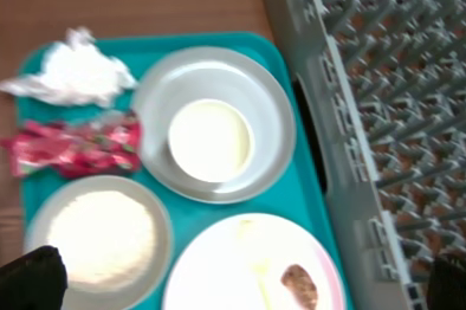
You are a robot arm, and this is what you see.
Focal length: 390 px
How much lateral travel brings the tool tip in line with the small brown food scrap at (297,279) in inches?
Right by 2.1 in.
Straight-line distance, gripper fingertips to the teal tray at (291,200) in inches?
14.0 in.
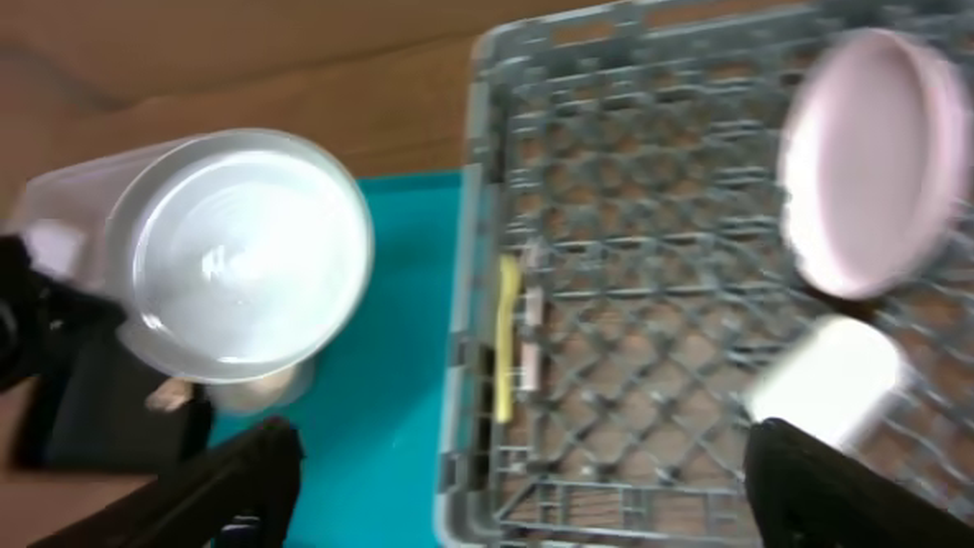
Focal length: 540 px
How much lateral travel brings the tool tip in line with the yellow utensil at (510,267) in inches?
Left by 0.5 in.
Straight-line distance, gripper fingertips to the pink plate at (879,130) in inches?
15.2 in.
